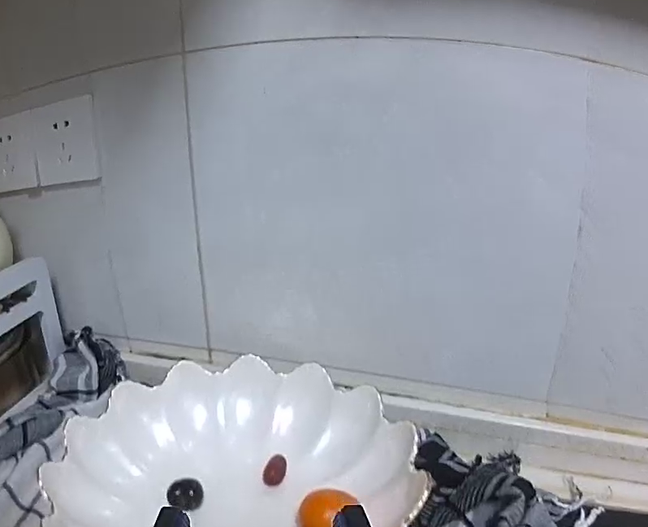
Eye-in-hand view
ok so the spot at 506,318 and the spot at 592,119, which one is further away from the camera in this shot
The spot at 506,318, I'd say.
the spot at 334,402 vs the spot at 567,37, which is further away
I'd go with the spot at 334,402.
How far is it from the spot at 322,266 over to the spot at 592,119 (mm)?
Around 263 mm, point to point.
Say the depth of the spot at 322,266. (Unit: mm)
Approximately 440 mm.
The spot at 506,318 and the spot at 49,107: distance (mm)?
Close to 486 mm.
